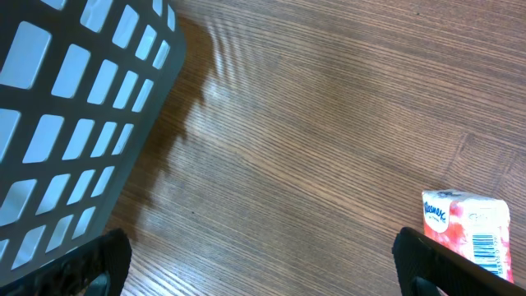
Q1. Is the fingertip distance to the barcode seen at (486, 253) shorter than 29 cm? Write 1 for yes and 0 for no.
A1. 1

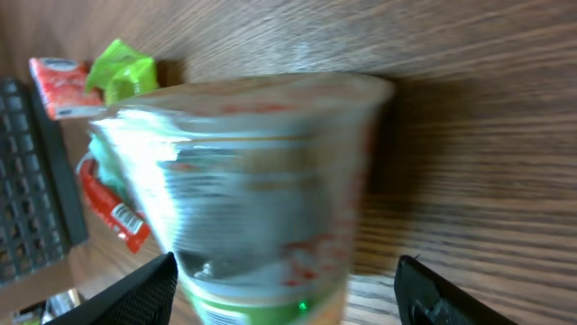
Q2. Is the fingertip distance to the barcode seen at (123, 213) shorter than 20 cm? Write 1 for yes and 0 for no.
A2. 0

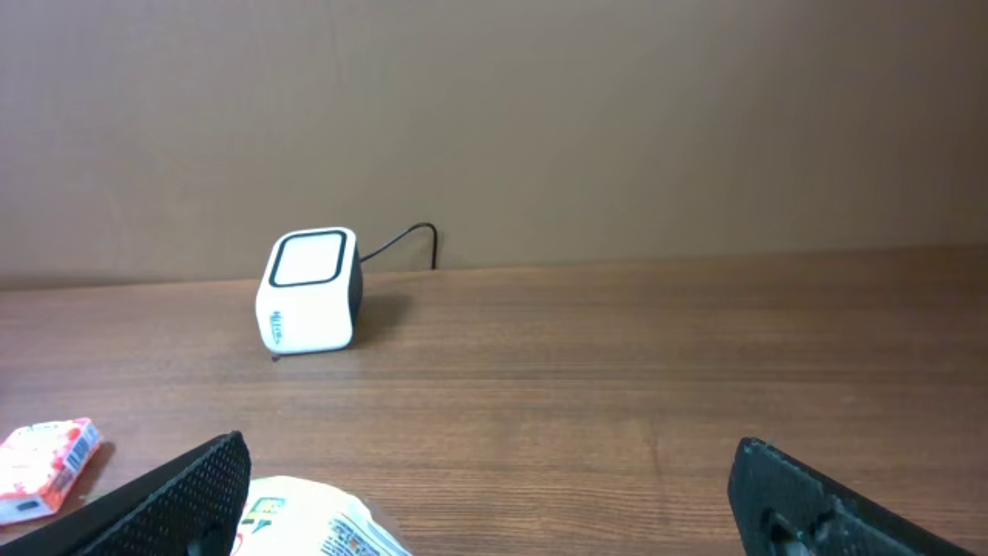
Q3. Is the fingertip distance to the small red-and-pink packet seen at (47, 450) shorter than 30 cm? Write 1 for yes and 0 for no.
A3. 0

